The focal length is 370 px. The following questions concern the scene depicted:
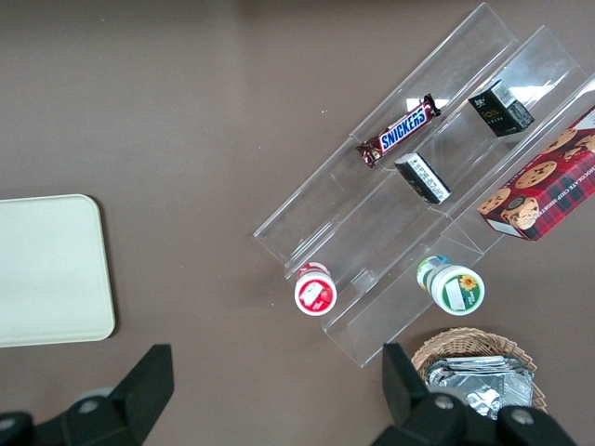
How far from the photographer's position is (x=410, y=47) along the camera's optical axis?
0.593 m

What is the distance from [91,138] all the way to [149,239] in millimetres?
190

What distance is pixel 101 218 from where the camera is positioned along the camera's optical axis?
24.82 inches

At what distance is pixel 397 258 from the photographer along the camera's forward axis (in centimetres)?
57.9

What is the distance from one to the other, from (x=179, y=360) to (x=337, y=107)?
51.5 centimetres

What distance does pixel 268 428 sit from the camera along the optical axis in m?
0.665

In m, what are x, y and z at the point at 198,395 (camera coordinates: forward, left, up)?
(0.660, 0.186, -0.312)

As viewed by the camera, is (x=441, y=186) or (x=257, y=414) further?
(x=257, y=414)

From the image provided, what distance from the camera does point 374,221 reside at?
62.1 centimetres

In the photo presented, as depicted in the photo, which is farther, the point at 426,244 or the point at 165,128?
the point at 165,128

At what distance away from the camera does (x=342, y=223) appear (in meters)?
0.619

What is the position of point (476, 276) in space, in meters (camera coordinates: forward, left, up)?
(0.375, -0.175, -0.057)

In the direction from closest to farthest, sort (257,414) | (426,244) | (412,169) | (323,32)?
(412,169) < (426,244) < (323,32) < (257,414)

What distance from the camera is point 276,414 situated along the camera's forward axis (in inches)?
26.06

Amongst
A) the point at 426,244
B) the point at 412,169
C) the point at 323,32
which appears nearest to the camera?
the point at 412,169

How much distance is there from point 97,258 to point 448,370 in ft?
2.011

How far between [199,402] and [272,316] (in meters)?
0.207

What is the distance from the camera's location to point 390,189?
24.11 inches

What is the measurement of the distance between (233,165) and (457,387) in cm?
50.9

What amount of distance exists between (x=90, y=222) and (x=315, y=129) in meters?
0.411

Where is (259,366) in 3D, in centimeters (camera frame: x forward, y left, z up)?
(65.2, 7.6, -25.9)

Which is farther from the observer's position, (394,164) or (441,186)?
(394,164)

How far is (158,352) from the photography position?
13.0 cm
